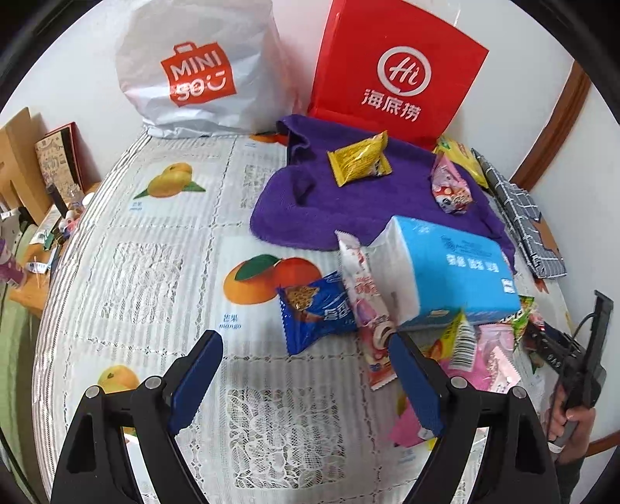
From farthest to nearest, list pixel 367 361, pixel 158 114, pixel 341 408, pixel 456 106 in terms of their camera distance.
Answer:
pixel 456 106 → pixel 158 114 → pixel 367 361 → pixel 341 408

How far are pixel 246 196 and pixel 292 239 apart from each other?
0.078 metres

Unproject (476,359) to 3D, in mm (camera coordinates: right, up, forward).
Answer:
(114, -60, 121)

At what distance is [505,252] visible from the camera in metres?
0.239

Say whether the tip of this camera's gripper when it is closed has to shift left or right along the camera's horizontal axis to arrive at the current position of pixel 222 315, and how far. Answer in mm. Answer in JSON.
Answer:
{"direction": "left", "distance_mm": 62}

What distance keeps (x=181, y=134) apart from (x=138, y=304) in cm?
26.3

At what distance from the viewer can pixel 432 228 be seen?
0.179 metres

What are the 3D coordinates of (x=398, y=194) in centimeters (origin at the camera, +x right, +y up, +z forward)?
(12.5, 10.1, 29.1)

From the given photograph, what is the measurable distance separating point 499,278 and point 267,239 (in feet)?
0.735

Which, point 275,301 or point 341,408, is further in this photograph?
point 275,301

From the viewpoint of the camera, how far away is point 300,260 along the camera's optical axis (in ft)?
0.681

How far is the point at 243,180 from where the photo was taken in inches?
9.74

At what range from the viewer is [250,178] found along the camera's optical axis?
25.1 cm

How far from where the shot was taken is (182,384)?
6.9cm

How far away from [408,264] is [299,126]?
25.2 centimetres

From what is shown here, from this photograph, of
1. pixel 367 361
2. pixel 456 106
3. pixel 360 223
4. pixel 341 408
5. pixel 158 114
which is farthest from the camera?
pixel 456 106

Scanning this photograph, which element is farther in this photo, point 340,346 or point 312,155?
point 312,155

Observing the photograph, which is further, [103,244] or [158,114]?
[158,114]

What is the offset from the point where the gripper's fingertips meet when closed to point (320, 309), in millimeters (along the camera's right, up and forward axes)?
(11, 6, 41)

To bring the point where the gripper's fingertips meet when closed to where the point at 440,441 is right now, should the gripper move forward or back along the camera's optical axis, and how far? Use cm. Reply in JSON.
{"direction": "back", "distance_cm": 8.5}

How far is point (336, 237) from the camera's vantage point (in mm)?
202

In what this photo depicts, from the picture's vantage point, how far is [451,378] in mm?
70

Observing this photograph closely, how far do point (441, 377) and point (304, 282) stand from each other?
139 millimetres

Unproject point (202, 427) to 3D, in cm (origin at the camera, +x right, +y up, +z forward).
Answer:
(-6.9, -10.4, 12.1)

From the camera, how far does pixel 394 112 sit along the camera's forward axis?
0.957ft

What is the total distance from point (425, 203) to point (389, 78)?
194mm

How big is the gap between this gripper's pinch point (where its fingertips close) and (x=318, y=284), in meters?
0.060
